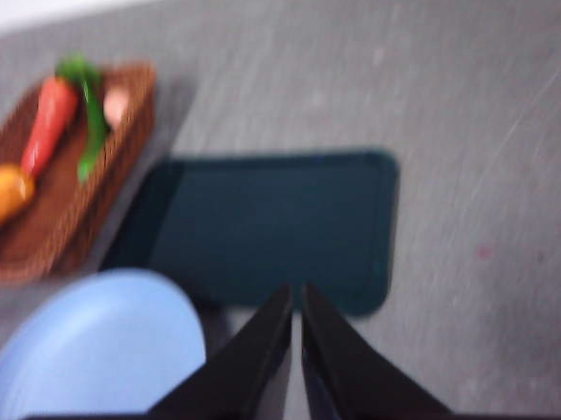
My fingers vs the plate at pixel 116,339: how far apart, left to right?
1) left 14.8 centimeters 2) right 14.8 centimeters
1
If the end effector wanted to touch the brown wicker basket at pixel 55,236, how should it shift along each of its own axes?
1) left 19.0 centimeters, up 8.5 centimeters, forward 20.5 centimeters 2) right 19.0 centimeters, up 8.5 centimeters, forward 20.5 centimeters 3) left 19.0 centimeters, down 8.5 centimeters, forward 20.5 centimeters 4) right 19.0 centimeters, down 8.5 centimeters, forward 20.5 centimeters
3
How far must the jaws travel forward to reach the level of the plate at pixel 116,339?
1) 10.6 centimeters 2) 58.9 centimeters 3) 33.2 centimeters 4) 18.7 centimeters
4
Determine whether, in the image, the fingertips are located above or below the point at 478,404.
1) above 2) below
1
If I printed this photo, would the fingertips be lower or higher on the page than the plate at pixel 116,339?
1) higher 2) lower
1
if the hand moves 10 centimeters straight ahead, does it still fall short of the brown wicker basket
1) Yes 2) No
1
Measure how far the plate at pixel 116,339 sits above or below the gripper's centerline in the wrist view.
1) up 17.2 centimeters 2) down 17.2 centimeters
2
